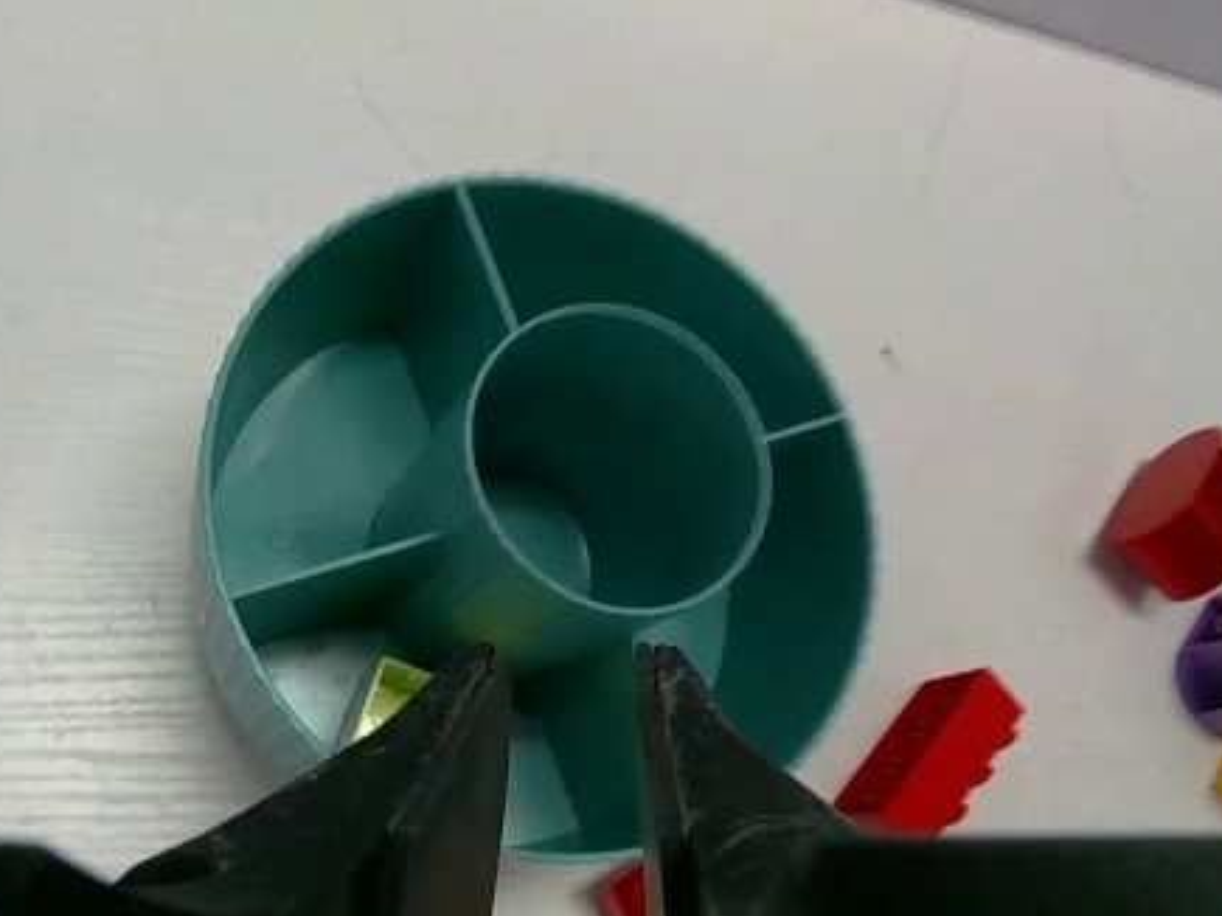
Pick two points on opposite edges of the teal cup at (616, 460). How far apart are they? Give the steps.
True span ≈ 7.2 cm
Edges: (425, 560), (744, 395)
Span in the image = sqrt((744 - 425)^2 + (560 - 395)^2) = 359 px
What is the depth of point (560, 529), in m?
0.298
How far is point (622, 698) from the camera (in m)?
0.242
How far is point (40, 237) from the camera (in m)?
0.294
